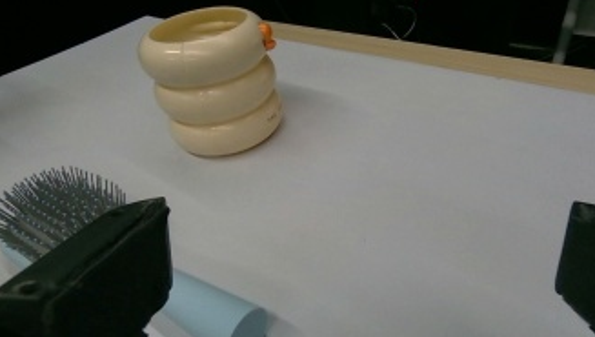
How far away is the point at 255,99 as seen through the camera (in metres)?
0.325

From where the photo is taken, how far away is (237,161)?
13.35 inches

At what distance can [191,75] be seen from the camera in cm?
29.7

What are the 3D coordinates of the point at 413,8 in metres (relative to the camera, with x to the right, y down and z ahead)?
(0.497, -0.680, 1.667)

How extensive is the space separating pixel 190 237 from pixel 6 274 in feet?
0.419

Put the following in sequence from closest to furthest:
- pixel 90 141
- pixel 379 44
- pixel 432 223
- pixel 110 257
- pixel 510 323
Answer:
pixel 110 257, pixel 510 323, pixel 432 223, pixel 90 141, pixel 379 44

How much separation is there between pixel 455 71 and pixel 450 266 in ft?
0.824

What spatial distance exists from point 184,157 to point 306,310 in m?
0.196

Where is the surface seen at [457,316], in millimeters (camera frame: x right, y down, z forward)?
(83, 76, 196)

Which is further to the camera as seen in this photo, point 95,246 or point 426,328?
point 426,328

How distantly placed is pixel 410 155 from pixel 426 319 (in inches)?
5.57

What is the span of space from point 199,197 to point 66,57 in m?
0.462

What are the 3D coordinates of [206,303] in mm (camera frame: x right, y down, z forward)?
(-46, 69, 202)

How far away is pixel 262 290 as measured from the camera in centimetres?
23.3

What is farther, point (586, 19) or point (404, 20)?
point (404, 20)

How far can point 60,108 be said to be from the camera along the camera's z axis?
1.581 feet

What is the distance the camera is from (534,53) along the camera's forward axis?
1.577 meters

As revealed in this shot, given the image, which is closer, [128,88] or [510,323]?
[510,323]

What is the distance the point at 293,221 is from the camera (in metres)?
0.272

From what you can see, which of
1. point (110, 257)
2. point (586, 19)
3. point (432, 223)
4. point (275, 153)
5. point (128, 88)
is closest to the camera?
point (110, 257)

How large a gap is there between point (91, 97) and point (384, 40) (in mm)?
380

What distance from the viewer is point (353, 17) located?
1454mm

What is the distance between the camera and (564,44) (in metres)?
1.357
